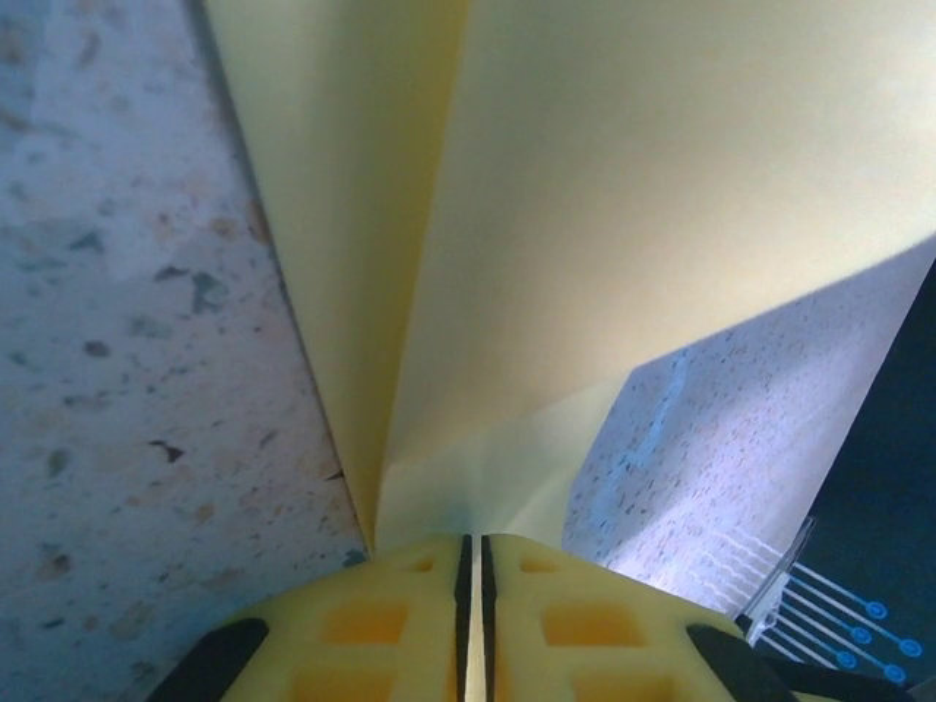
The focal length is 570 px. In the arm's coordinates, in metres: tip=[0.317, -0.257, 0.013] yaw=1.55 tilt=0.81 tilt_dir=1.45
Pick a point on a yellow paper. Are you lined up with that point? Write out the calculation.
Yellow paper: at (524, 196)
Going straight down, the gripper lands at: (475, 559)
Offset right in the picture ≈ 0.008 m
Offset up in the picture ≈ 0.058 m
Picture right, in the arm's axes = (cos(yaw), sin(yaw)) = (cos(1.55), sin(1.55)) = (0.021, 1.000)
Picture up, in the arm's axes = (-sin(yaw), cos(yaw)) = (-1.000, 0.021)
Move = offset right × picture right + offset up × picture up = 0.008 × (0.021, 1.000) + 0.058 × (-1.000, 0.021) = (-0.058, 0.009) m
New position = tip + move = (0.317, -0.257) + (-0.058, 0.009) = (0.259, -0.248) m
Distance to move = √((-0.058)² + 0.009²) = 0.059 m
Lined up (within 0.02 m)? 0.059 ≥ 0.02, so no
